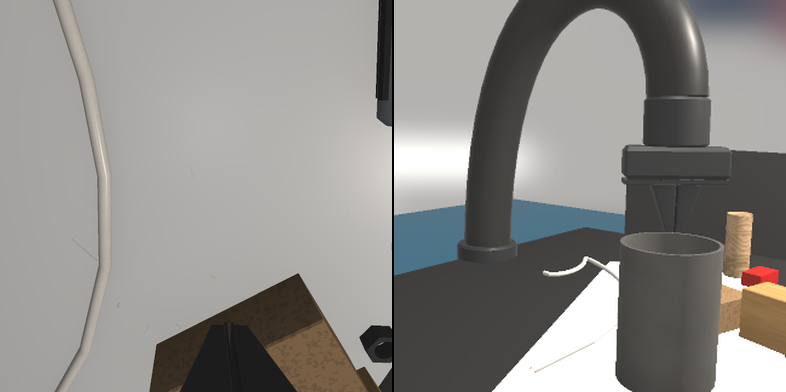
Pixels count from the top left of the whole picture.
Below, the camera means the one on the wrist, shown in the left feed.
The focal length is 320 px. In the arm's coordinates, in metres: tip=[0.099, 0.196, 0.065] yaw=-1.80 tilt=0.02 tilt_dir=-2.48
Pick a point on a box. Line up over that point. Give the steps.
Box: at (280, 335)
Spot straight below the gripper: (215, 229)
Error right in the image ≈ 0.025 m
Error up in the image ≈ -0.031 m
Image right, in the arm's axes = (cos(yaw), sin(yaw)) = (cos(-1.80), sin(-1.80)) = (-0.227, -0.974)
Image up, in the arm's axes = (-sin(yaw), cos(yaw)) = (0.974, -0.227)
Move = error right × image right + error up × image up = 0.025 × (-0.227, -0.974) + (-0.031) × (0.974, -0.227) = (-0.036, -0.017) m
New position = tip + move = (0.099, 0.196) + (-0.036, -0.017) = (0.063, 0.179) m
Length of the move = √((-0.036)² + (-0.017)²) = 0.040 m
Lined up before moving (within 0.02 m)? 0.040 ≥ 0.02, so no
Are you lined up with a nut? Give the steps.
Nut: at (376, 338)
Spot straight below the gripper: (215, 229)
Error right in the image ≈ 0.080 m
Error up in the image ≈ -0.055 m
Image right, in the arm's axes = (cos(yaw), sin(yaw)) = (cos(-1.80), sin(-1.80)) = (-0.227, -0.974)
Image up, in the arm's axes = (-sin(yaw), cos(yaw)) = (0.974, -0.227)
Move = error right × image right + error up × image up = 0.080 × (-0.227, -0.974) + (-0.055) × (0.974, -0.227) = (-0.072, -0.065) m
New position = tip + move = (0.099, 0.196) + (-0.072, -0.065) = (0.027, 0.131) m
Length of the move = √((-0.072)² + (-0.065)²) = 0.097 m
Lined up (within 0.02 m)? 0.097 ≥ 0.02, so no
